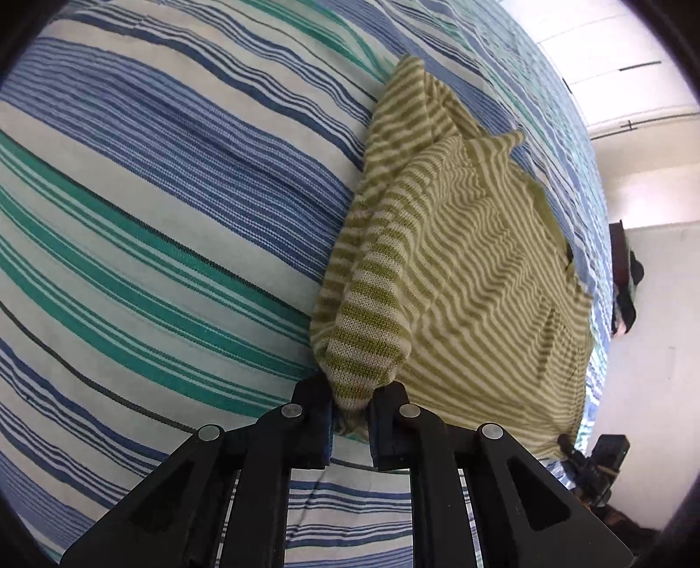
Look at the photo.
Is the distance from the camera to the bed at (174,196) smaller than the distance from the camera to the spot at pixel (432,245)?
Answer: yes
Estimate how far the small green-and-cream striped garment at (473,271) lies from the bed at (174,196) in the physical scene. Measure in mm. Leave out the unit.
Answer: 168
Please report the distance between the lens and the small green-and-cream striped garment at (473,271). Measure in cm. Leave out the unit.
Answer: 15.9
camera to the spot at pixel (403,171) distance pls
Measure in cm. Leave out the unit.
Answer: 13.5
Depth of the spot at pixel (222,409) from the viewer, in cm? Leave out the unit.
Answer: 9.6
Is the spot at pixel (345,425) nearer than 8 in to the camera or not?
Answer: yes
